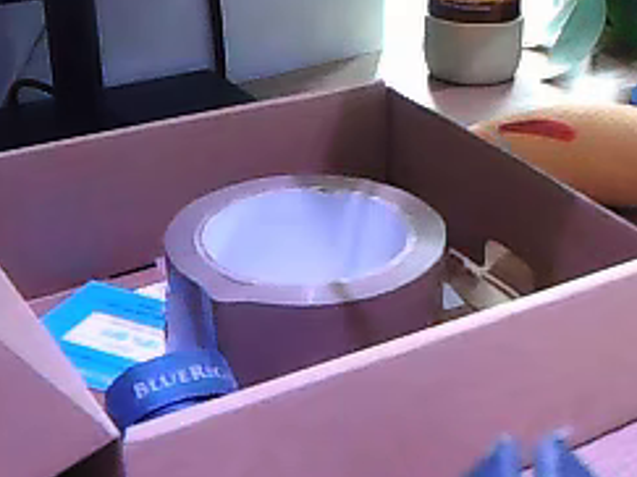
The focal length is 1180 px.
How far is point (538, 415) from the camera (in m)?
0.399
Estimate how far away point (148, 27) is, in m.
0.698
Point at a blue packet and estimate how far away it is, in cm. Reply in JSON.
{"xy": [111, 331], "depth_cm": 47.2}
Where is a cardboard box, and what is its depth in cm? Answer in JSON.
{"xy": [418, 404], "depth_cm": 35.8}
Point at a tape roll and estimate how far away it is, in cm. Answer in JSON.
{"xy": [305, 263], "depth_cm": 43.5}
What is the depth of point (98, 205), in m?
0.498
